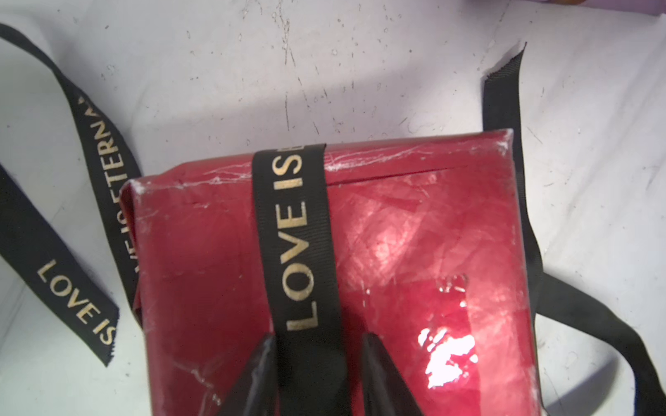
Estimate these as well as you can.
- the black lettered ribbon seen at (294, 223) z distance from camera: 9.1 cm
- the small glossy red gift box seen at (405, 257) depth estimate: 9.5 cm
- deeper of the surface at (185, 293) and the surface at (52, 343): the surface at (52, 343)
